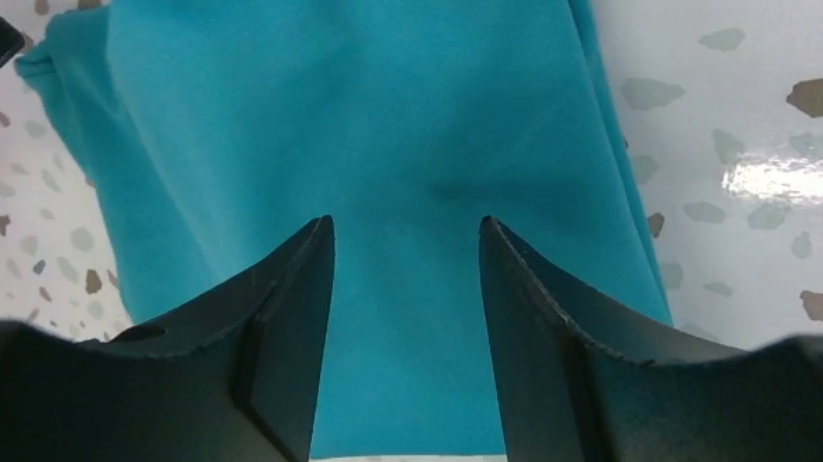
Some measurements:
How far in front of the end effector tip, along its axis, is the teal cloth @ (385, 69)? In inches, please. 1.6
Is the arm lined up on the teal cloth @ (385, 69), give or take 0.4 inches? (Y/N) N
